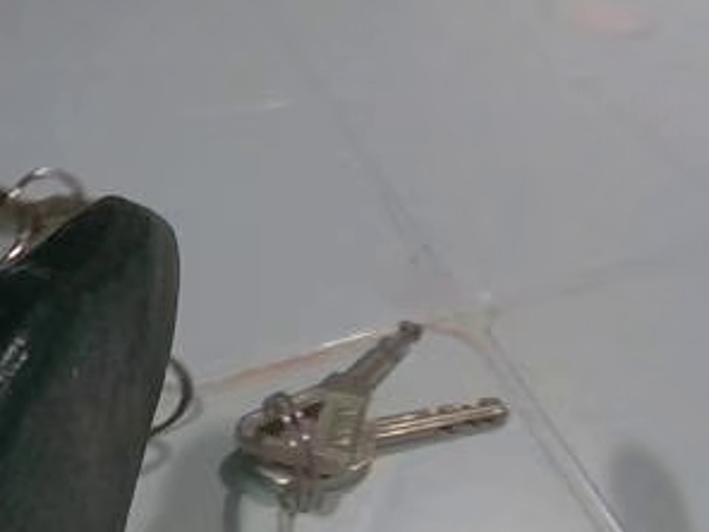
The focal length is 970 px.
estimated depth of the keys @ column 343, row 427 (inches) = 7.8
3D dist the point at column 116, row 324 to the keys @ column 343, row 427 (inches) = 4.7
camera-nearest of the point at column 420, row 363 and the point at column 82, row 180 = point at column 420, row 363
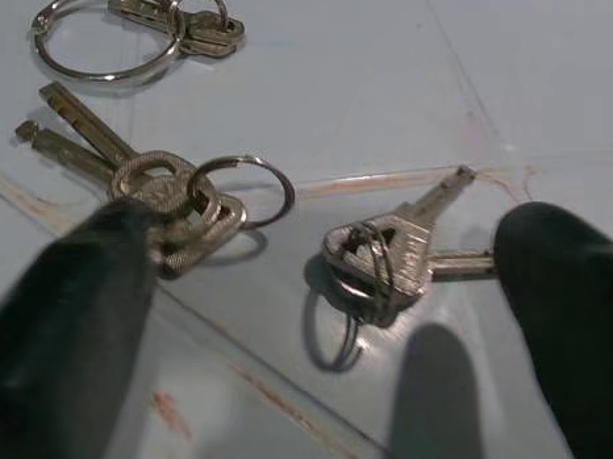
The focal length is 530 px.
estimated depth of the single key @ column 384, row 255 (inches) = 4.7
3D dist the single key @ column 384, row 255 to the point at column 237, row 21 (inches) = 3.6
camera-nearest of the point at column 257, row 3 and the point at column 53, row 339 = point at column 53, row 339
